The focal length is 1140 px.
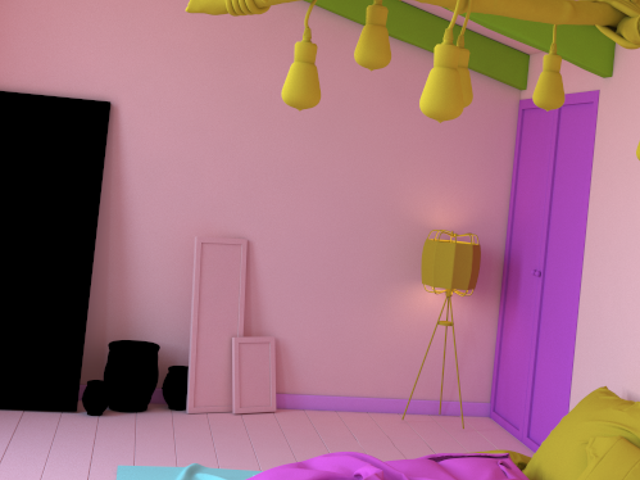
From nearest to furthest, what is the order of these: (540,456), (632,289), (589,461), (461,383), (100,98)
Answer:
(589,461)
(540,456)
(632,289)
(100,98)
(461,383)

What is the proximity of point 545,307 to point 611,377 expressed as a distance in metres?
1.33

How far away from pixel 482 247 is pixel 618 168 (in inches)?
88.0

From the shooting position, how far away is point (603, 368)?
7.03m

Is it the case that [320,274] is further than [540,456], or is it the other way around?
[320,274]

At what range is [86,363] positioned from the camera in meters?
8.72

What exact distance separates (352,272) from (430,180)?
95cm

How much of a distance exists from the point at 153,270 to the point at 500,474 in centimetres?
366

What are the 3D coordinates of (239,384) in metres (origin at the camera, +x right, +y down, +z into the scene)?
(-0.59, 1.06, 8.65)

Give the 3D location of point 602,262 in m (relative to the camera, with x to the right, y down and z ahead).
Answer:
(1.80, 0.15, 7.16)

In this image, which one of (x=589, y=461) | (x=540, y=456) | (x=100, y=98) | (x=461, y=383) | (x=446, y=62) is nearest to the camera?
(x=446, y=62)

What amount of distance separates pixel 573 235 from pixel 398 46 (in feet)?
7.22

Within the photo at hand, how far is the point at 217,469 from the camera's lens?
7.11 metres

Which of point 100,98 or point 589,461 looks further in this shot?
point 100,98

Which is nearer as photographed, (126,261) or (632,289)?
(632,289)

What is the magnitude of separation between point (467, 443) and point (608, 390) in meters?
2.00

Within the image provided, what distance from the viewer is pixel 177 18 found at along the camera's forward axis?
861cm

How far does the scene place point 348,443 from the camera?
7993 millimetres

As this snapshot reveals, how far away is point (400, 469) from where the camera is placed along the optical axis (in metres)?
5.89

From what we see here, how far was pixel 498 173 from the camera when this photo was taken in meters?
9.08

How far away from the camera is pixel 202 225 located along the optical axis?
876 centimetres

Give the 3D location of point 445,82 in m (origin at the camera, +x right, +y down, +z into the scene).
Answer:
(0.28, -0.35, 2.52)

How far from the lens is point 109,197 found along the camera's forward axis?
8.65m
